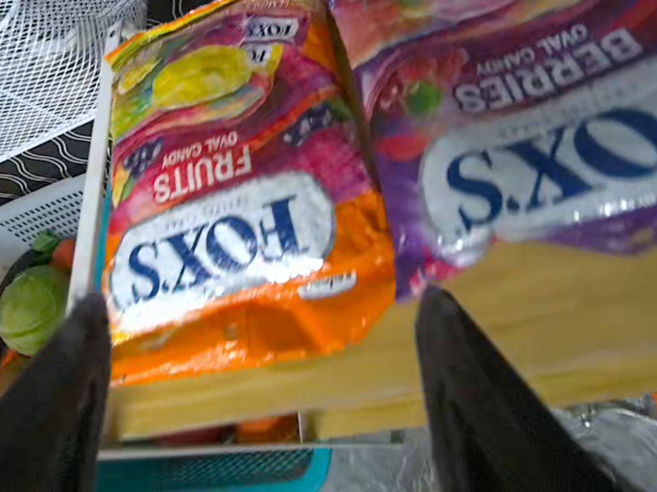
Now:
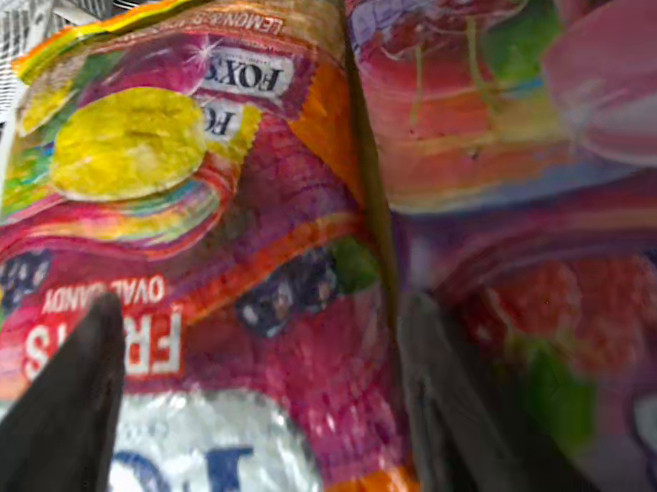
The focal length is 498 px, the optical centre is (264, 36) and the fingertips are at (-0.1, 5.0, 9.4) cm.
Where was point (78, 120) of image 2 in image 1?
[167, 71]
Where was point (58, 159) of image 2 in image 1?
[157, 93]
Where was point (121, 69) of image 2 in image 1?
[191, 40]
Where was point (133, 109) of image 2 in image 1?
[204, 58]
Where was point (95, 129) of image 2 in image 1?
[181, 71]
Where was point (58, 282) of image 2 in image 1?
[170, 150]
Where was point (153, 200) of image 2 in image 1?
[224, 98]
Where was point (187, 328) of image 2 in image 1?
[253, 151]
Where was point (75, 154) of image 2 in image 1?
[169, 87]
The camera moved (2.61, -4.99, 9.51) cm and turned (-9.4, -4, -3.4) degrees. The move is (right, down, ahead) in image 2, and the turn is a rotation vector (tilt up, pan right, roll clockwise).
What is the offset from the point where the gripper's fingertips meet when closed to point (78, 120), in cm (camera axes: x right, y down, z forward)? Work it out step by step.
In image 1: (167, 71)
Lens distortion: small
With the camera's turn undone = (167, 71) rotated by (9.4, 4, 3.4) degrees = (203, -16)
Shift in y = -16 - 120 = -136 px
Pixels from centre = -16 - 36 = -52 px
Depth = (focal length * move down - pixels from centre * move ahead) / shift = (498 * (-4.99) - (-52) * 9.51) / (-136) = (-2485.02 - (-494.52)) / (-136) = -1990.5 / (-136) = 14.6 cm
Right of the camera: about -5.5 cm
Down from the camera: about 2.3 cm
From the fingertips = (right, down, depth) - fingertips = (-5.5, 2.3, 14.6) - (-0.1, 5.0, 9.4) = (-5.4, -2.7, 5.2) cm
Between the fingers? no
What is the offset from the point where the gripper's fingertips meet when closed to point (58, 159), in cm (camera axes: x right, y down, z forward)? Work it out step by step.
In image 1: (157, 93)
Lens distortion: small
With the camera's turn undone = (157, 93) rotated by (9.4, 4, 3.4) degrees = (193, 6)
Shift in y = 6 - 159 = -153 px
Pixels from centre = 6 - 36 = -30 px
Depth = (focal length * move down - pixels from centre * move ahead) / shift = (498 * (-4.99) - (-30) * 9.51) / (-153) = (-2485.02 - (-285.3)) / (-153) = -2199.72 / (-153) = 14.4 cm
Right of the camera: about -5.9 cm
Down from the camera: about 3.3 cm
From the fingertips = (right, down, depth) - fingertips = (-5.9, 3.3, 14.4) - (-0.1, 5.0, 9.4) = (-5.8, -1.7, 5.0) cm
Between the fingers? no
